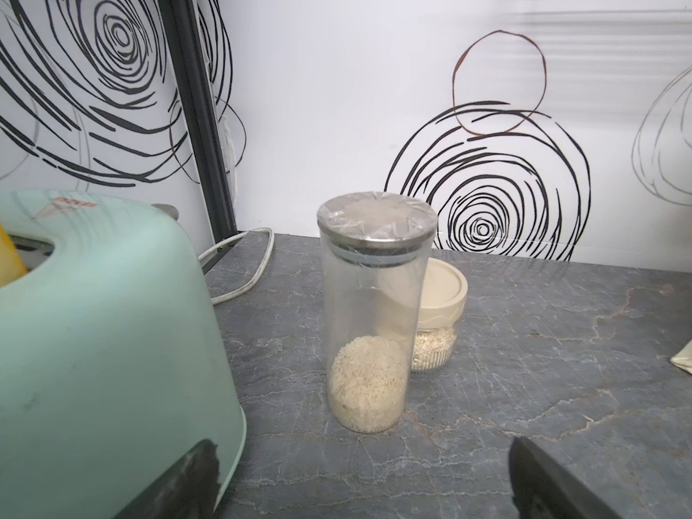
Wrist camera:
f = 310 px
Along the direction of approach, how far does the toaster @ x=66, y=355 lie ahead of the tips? 0.011 m
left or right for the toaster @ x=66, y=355 left
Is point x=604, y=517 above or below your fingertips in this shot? below
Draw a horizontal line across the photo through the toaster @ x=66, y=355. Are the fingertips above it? no
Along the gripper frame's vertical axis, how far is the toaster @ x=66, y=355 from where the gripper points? up 0.026 m
